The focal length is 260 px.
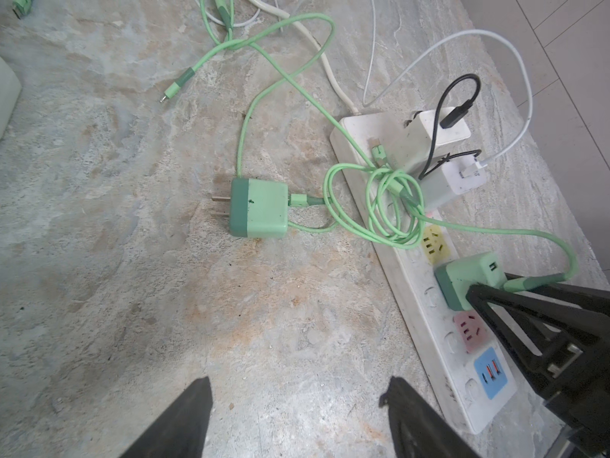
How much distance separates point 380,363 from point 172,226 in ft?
0.690

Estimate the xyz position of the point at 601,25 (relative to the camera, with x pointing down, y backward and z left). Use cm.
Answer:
(-30.0, -42.7, -46.9)

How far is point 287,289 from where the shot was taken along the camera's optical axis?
21.7cm

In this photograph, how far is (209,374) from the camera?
6.98 inches

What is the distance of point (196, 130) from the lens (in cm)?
22.7

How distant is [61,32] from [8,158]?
0.109 meters

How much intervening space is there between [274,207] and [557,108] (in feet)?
1.951

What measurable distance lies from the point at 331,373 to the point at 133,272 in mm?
170

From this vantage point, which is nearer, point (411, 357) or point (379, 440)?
point (379, 440)

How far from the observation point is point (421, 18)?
1.425 ft

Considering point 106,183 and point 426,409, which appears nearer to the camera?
point 426,409

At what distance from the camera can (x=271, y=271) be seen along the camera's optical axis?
21.6 centimetres

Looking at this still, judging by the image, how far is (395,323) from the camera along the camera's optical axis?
0.251 meters

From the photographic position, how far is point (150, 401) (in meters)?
0.161

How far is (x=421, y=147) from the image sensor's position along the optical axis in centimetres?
24.5

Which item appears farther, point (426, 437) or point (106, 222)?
point (106, 222)

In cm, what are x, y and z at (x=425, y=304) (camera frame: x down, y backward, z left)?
(6.9, -24.8, -11.6)

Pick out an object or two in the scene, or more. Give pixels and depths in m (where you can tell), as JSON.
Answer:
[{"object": "green cable", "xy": [381, 206]}, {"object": "pink socket", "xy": [468, 331], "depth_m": 0.259}, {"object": "white power strip", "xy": [413, 302], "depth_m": 0.247}, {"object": "loose mint green plug", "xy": [259, 208], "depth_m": 0.197}]
